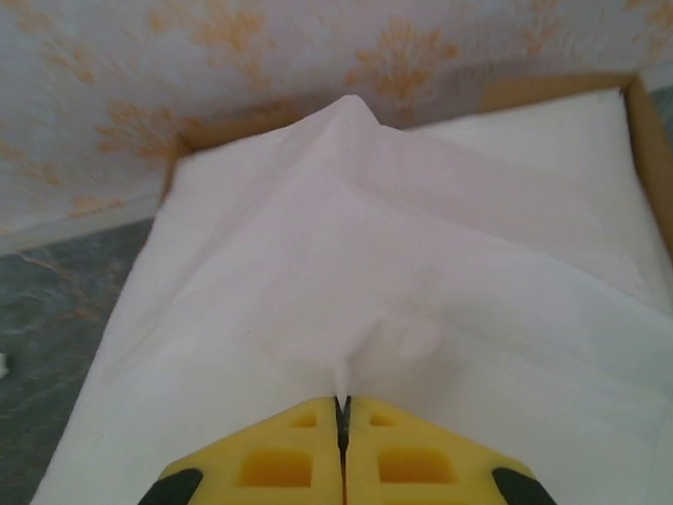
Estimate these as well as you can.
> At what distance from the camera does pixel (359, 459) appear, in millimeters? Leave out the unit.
66
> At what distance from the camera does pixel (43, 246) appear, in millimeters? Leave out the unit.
286
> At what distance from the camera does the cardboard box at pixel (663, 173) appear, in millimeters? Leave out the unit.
170
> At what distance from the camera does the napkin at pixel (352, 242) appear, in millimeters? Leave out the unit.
166
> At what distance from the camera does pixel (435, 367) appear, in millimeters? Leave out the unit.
146
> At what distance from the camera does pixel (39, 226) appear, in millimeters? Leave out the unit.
296
